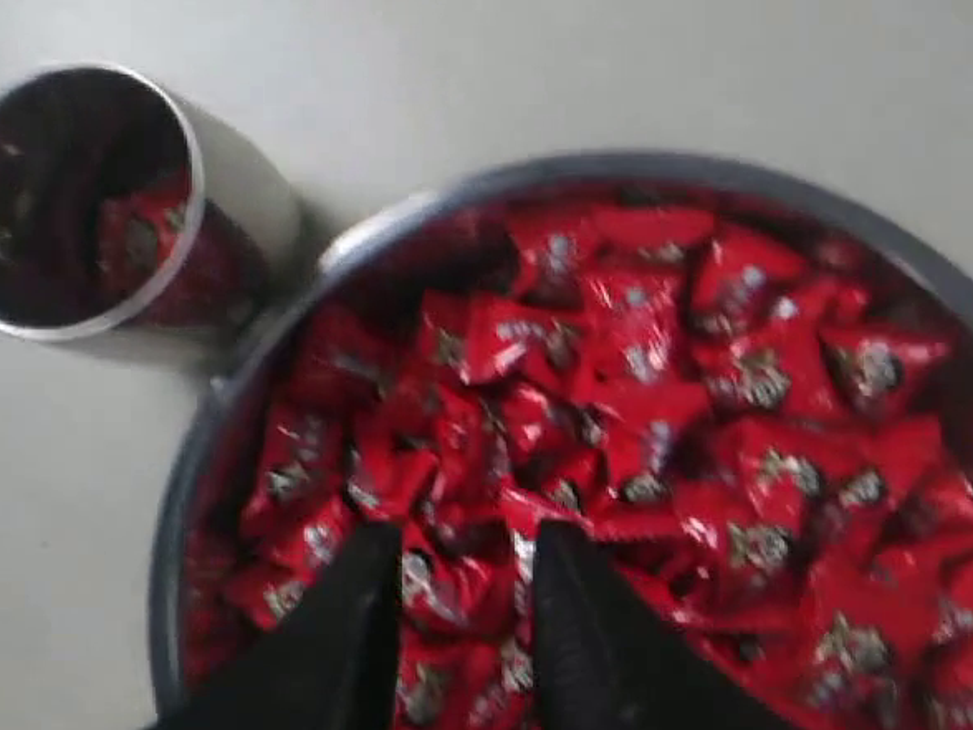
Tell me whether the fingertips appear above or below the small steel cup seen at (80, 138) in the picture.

below

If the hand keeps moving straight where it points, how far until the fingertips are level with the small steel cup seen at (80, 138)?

11.5 cm

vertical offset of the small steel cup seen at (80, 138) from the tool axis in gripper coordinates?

5.2 cm up

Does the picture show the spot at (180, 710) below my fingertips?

yes

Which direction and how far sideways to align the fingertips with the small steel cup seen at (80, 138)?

9.8 cm to the left

